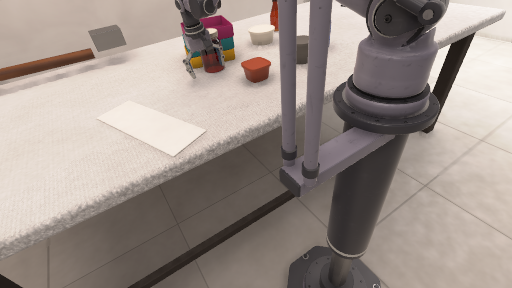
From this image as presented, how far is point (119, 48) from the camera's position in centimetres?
206.4

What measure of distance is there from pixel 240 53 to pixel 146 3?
139.4 centimetres

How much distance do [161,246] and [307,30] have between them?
4.199 feet

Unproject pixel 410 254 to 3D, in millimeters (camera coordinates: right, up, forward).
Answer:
(674, -482, 1119)

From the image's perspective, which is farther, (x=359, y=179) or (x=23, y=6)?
(x=23, y=6)

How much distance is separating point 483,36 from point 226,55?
3.30 meters

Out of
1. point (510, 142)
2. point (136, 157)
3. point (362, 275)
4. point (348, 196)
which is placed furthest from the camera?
point (510, 142)

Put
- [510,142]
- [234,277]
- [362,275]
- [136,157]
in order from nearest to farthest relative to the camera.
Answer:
[136,157]
[362,275]
[234,277]
[510,142]

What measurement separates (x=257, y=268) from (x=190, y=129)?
75.6 cm

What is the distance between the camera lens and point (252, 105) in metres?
0.77

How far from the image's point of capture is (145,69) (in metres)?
1.07

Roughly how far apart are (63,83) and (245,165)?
100.5 centimetres

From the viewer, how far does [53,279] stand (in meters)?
1.18

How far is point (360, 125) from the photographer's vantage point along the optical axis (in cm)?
41.1

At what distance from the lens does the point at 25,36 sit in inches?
68.05

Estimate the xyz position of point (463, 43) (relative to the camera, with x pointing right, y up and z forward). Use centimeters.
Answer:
(107.4, 52.0, 132.9)

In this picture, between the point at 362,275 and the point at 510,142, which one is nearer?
the point at 362,275

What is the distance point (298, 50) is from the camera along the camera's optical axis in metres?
0.93

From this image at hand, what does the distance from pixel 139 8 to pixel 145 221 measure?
1.63 m

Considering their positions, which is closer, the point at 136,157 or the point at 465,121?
the point at 136,157

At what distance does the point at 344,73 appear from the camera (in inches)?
34.56

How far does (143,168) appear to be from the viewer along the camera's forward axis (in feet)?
1.98

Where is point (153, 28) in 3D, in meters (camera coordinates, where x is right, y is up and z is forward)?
(-0.849, 0.957, 2.126)
